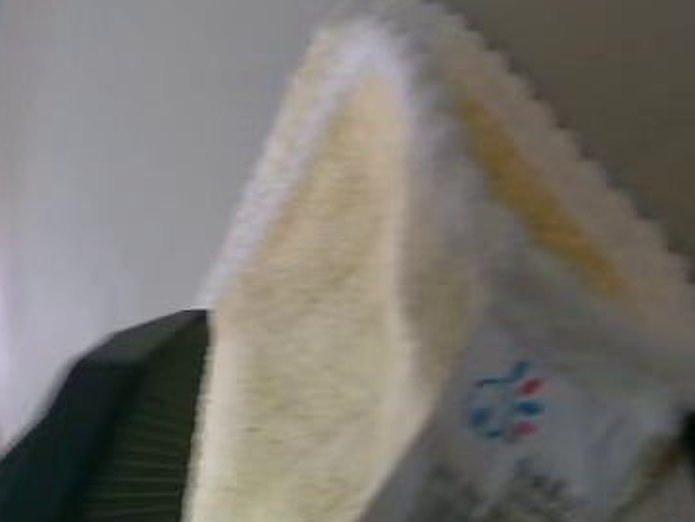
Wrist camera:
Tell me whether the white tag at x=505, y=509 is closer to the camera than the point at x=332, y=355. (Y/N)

Y

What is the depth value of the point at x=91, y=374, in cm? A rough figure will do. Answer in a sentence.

The point at x=91, y=374 appears at a camera distance of 8 centimeters.

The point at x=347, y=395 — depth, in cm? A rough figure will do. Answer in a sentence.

The point at x=347, y=395 sits 14 centimeters from the camera.

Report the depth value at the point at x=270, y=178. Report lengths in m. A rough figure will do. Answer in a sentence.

From where the picture was taken, the point at x=270, y=178 is about 0.16 meters away.

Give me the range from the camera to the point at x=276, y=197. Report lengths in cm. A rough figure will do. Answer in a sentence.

Seen from the camera, the point at x=276, y=197 lies at a depth of 16 centimeters.

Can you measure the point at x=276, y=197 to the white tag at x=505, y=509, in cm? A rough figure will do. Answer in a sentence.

The white tag at x=505, y=509 lies at a distance from the point at x=276, y=197 of about 9 centimeters.

